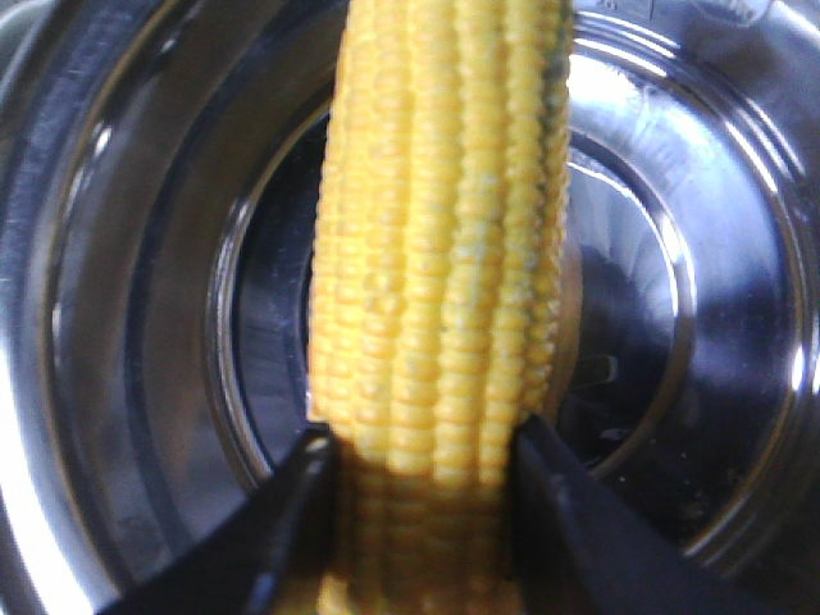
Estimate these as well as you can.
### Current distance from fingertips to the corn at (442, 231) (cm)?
4.6 centimeters

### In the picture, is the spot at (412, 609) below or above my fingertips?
below

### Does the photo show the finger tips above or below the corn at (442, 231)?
below

